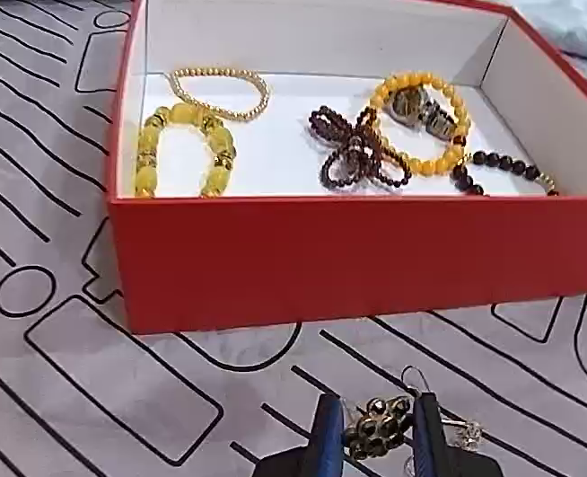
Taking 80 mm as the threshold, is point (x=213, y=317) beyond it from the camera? Yes.
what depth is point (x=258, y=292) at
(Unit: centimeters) 18.8
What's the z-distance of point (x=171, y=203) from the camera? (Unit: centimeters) 15.1
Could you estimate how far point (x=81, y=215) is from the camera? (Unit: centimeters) 23.0
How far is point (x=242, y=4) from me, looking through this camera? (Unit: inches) 11.5
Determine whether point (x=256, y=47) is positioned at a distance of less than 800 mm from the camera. Yes.
